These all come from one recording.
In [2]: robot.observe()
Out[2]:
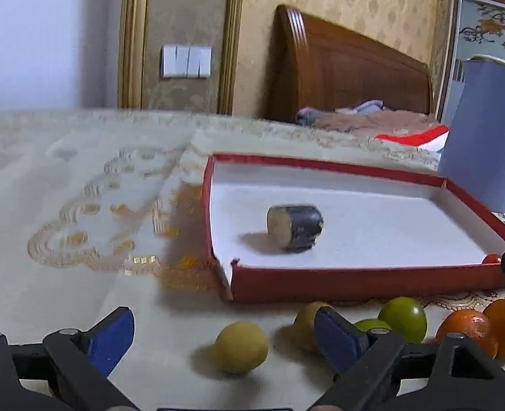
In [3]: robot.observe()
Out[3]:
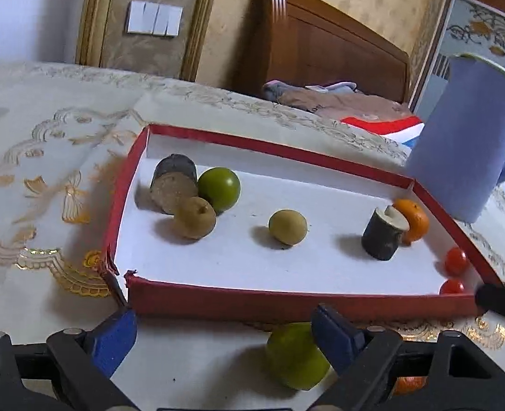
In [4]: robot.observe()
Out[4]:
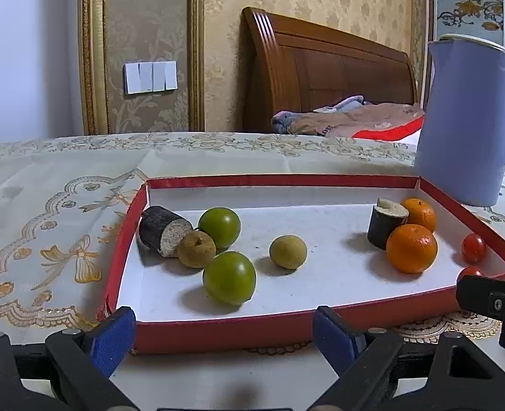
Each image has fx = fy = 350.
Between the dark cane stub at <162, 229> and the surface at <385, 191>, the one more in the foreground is the dark cane stub at <162, 229>.
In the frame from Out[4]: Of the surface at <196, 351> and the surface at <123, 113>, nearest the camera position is the surface at <196, 351>.
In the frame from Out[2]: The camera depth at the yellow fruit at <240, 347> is 0.160 meters.
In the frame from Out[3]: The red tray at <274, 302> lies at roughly 0.173 meters from the camera.
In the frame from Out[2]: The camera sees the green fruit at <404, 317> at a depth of 0.181 meters.
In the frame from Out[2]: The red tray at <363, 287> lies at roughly 0.219 meters from the camera.
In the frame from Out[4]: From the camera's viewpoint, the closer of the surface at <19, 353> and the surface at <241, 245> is the surface at <19, 353>.
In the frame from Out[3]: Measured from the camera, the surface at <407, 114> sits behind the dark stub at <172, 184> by 1.603 meters.
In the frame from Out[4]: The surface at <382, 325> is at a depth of 0.202 meters.
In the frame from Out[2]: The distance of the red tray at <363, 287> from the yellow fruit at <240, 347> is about 0.100 meters.
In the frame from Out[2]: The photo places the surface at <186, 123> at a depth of 0.620 meters.
